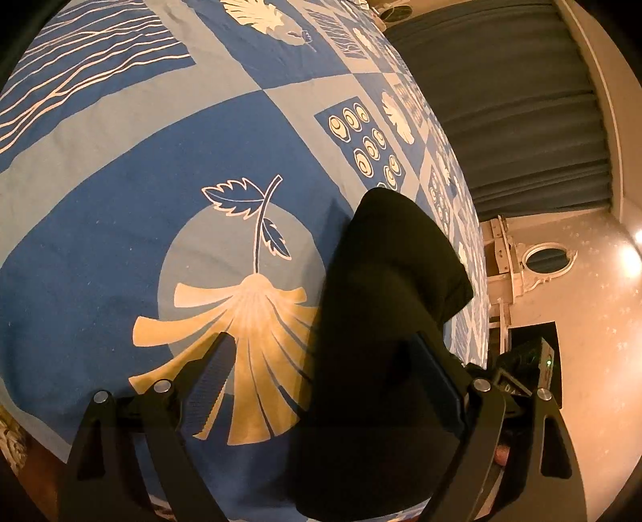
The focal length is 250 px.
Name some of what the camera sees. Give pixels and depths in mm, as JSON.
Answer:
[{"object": "black pants", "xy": [385, 305], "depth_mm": 143}, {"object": "blue patterned bedspread", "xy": [120, 225], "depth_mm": 81}]

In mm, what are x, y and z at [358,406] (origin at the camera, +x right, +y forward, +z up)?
(20, 119, -76)

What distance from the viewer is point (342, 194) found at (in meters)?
0.212

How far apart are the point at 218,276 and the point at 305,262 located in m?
0.064

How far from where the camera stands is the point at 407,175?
1.242 ft

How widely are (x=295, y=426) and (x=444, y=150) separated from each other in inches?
45.96

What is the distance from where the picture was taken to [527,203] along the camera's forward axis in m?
2.254

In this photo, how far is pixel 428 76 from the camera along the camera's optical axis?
1841 millimetres

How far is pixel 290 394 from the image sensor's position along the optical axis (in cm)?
13.2

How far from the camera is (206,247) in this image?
0.113m

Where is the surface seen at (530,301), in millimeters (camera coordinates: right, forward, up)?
(2147, 1820, -345)

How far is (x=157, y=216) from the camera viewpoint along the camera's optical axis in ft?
0.312

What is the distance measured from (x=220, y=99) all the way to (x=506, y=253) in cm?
279.6

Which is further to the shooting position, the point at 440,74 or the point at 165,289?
the point at 440,74

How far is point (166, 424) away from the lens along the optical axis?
0.163 feet

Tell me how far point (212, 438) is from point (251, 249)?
105 mm

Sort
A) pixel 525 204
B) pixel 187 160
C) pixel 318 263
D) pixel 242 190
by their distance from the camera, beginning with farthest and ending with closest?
pixel 525 204 → pixel 318 263 → pixel 242 190 → pixel 187 160

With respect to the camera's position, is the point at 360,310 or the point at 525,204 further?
the point at 525,204
